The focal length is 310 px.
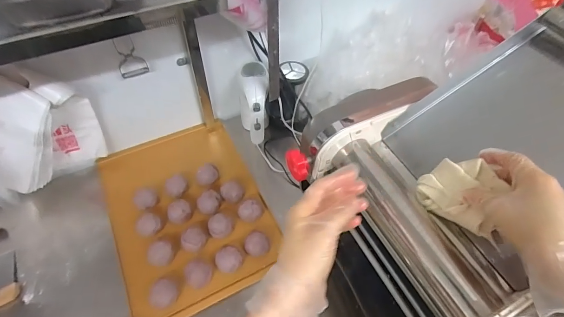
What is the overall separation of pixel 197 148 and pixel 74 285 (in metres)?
0.414

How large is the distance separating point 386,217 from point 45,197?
0.779 meters

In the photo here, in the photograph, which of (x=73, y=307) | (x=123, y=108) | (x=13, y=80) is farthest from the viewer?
(x=123, y=108)

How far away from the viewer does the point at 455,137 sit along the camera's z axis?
0.585m

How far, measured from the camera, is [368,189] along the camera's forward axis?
0.411 meters

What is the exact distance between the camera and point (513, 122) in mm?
500

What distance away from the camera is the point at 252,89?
2.365ft

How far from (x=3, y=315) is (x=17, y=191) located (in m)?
0.247

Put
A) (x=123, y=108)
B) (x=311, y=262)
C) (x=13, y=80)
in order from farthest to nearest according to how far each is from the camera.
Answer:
1. (x=123, y=108)
2. (x=13, y=80)
3. (x=311, y=262)

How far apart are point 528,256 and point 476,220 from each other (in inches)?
2.86

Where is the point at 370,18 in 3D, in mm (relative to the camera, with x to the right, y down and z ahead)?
(246, -385, 867)

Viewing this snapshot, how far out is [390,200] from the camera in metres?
0.396

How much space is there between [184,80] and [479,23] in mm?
962

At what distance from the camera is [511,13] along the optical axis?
1054 millimetres

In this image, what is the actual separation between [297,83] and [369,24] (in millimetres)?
278

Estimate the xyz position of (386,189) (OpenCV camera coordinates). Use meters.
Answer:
(0.134, 0.040, 0.403)

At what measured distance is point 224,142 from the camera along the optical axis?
2.792ft

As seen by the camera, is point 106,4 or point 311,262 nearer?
point 311,262

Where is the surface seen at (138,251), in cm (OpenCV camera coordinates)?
(-30.3, 19.7, 66.5)

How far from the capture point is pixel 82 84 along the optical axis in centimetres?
62.0

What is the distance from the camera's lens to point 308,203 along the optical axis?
32.3 centimetres

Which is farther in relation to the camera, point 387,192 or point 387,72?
point 387,72
